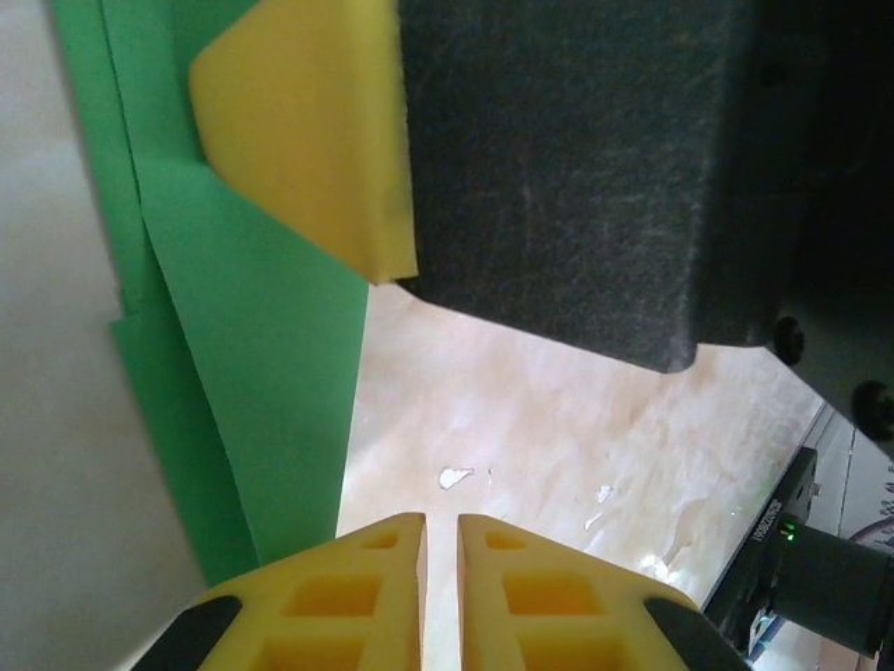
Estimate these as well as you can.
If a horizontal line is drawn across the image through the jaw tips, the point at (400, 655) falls below it.
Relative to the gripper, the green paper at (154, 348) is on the left.
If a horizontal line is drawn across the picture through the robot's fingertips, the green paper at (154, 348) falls above it.
